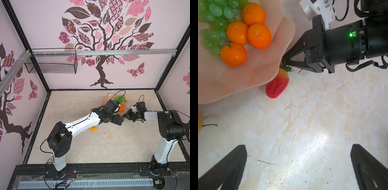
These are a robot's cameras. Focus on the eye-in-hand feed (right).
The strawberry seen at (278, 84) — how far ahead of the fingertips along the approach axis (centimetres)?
Approx. 13.3cm
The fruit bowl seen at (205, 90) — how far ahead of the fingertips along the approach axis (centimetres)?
Approx. 7.9cm
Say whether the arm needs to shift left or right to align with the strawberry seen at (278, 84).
Left
